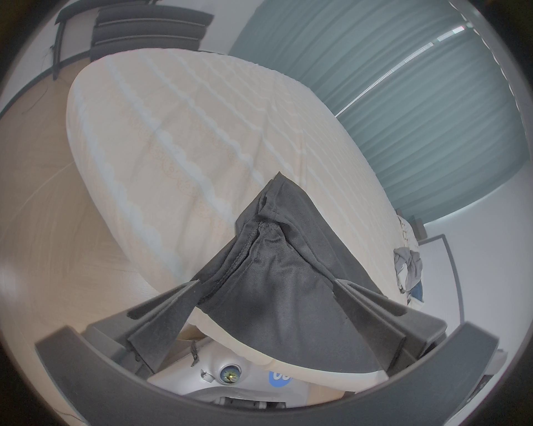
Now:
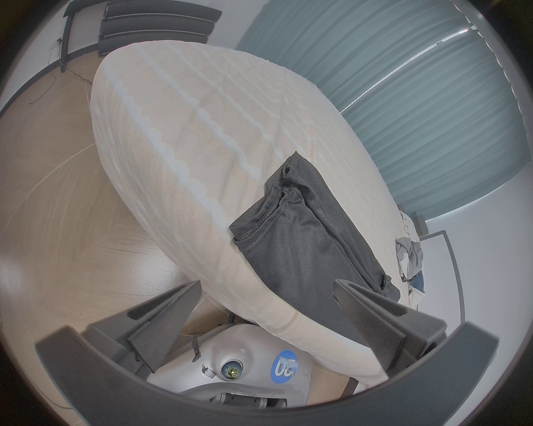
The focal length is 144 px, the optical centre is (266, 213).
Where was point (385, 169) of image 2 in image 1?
[383, 173]
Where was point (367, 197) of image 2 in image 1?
[364, 209]
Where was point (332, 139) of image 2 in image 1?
[325, 148]
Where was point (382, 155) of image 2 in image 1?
[380, 158]
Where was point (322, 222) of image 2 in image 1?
[308, 260]
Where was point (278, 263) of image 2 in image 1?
[249, 316]
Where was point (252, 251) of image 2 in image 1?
[217, 307]
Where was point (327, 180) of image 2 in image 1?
[319, 200]
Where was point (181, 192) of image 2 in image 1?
[136, 241]
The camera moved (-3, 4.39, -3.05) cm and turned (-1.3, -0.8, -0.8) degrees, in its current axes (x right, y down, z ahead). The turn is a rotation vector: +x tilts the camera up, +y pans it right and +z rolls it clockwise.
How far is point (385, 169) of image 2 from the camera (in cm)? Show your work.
Same point in image 1: (383, 173)
Lens distortion: too large to triangulate
Depth by eye ≈ 126.2 cm
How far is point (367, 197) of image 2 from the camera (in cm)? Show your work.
Same point in image 1: (364, 209)
Lens distortion: too large to triangulate
Depth by eye ≈ 47.5 cm
